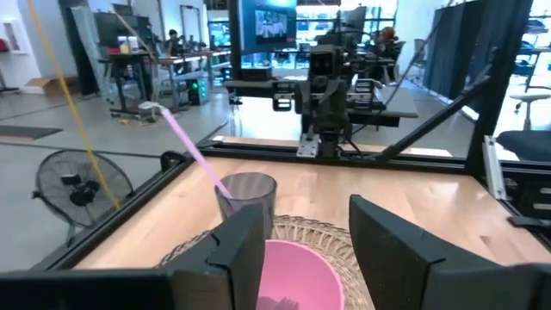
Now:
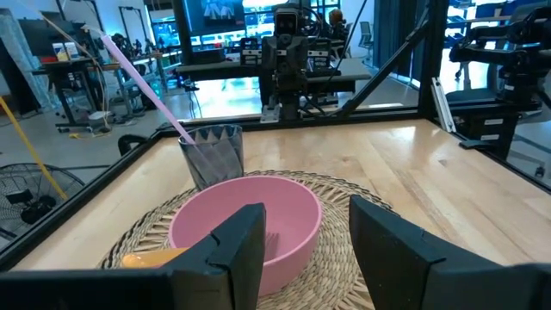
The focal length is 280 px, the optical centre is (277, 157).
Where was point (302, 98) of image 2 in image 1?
[341, 138]
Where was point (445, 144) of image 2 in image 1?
[491, 214]
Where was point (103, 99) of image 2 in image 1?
[154, 90]
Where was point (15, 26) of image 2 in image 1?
[90, 17]
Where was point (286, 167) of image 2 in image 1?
[315, 215]
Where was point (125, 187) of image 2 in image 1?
[161, 209]
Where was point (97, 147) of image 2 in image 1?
[142, 136]
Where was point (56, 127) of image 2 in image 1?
[110, 111]
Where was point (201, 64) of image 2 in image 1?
[247, 80]
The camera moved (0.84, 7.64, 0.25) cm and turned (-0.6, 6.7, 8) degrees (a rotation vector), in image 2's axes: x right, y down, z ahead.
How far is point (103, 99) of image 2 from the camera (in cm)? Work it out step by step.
In image 1: (154, 90)
Lens distortion: small
Without the rotation = (154, 90) rotated by (0.6, -6.7, -8) degrees = (103, 104)
Shift in y = 104 - 99 = 5 px, too small to triangulate
Estimated depth: about 371.6 cm
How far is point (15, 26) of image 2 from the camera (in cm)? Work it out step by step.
In image 1: (90, 17)
Lens distortion: small
Without the rotation = (90, 17) rotated by (0.6, -6.7, -8) degrees = (17, 32)
Shift in y = 32 - 26 = 6 px, too small to triangulate
Estimated depth: about 366.7 cm
